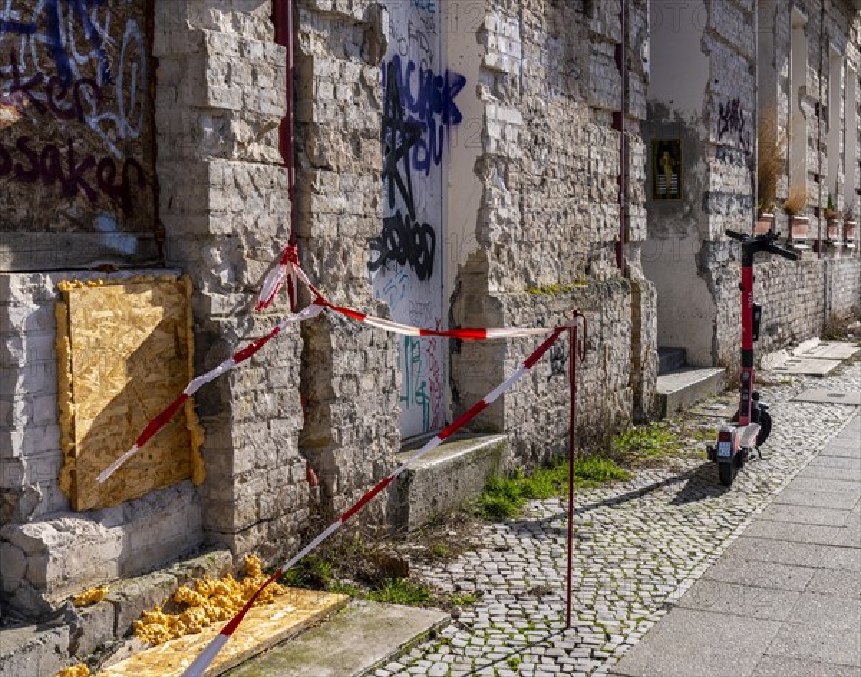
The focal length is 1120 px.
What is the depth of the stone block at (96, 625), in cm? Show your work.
Edges: (102, 601), (91, 653)
True size ≈ 20.4 cm
Size in pixels = √((102 − 91)² + (653 − 601)²) = 53 px
Depth = focal length × true size / size in pixels = 1120 × 20.4 / 53 = 431.1 cm
